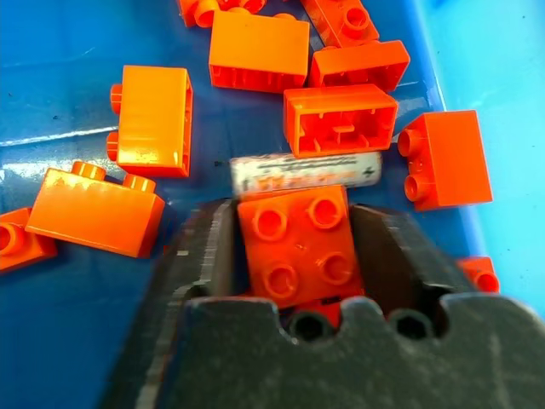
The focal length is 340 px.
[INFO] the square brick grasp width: 3 cm
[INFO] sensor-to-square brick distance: 10 cm
